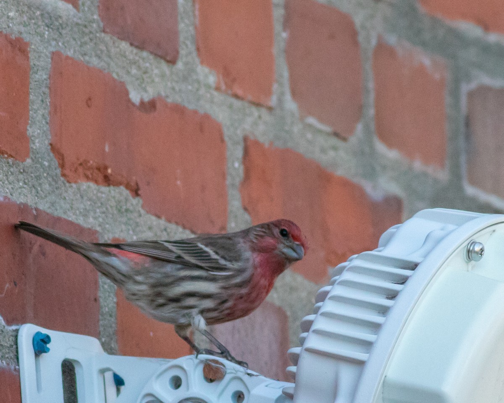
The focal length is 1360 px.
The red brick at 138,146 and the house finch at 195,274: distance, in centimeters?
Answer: 8.8 cm
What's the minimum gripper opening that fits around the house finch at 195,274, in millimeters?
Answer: 55 mm
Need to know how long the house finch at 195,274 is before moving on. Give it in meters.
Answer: 0.142 m
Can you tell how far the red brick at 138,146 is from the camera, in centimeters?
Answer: 62.7 cm
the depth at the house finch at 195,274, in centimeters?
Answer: 68.4 cm
